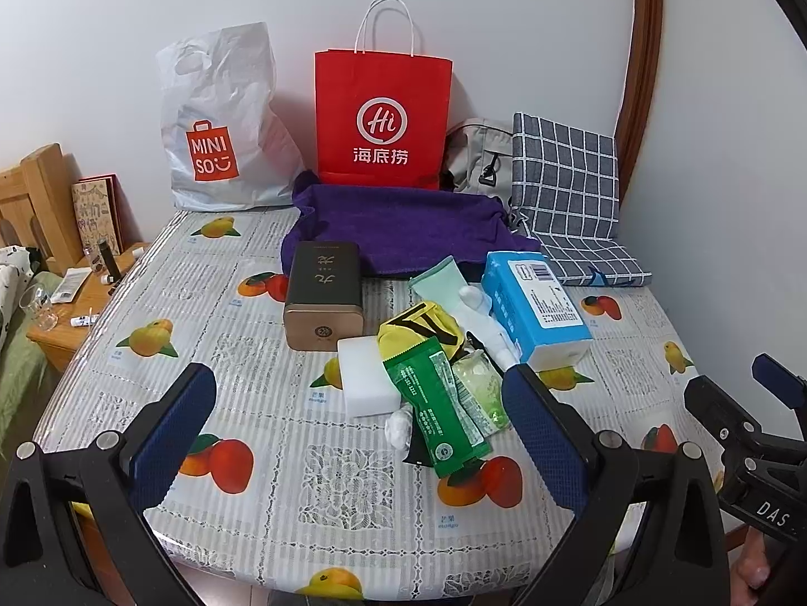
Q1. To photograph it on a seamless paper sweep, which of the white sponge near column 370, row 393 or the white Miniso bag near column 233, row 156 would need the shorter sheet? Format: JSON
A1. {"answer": "the white sponge"}

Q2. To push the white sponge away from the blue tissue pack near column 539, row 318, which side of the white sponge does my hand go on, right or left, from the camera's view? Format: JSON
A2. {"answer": "right"}

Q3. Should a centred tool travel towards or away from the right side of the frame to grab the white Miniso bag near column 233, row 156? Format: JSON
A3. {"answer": "away from"}

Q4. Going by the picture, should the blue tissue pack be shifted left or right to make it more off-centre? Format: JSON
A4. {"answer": "right"}

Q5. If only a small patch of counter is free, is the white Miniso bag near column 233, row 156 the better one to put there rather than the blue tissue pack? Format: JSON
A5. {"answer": "no"}

